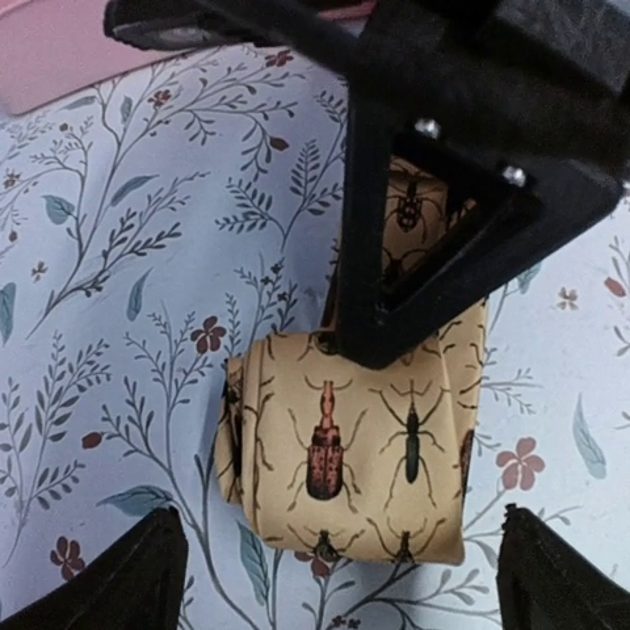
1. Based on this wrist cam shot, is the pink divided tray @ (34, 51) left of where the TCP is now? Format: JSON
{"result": true}
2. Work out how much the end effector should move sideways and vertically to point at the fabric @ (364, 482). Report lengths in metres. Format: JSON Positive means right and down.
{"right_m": 0.006, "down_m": -0.003}
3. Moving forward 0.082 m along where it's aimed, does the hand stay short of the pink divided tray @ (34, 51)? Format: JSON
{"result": true}
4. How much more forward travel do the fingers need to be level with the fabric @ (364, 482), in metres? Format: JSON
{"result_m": 0.014}
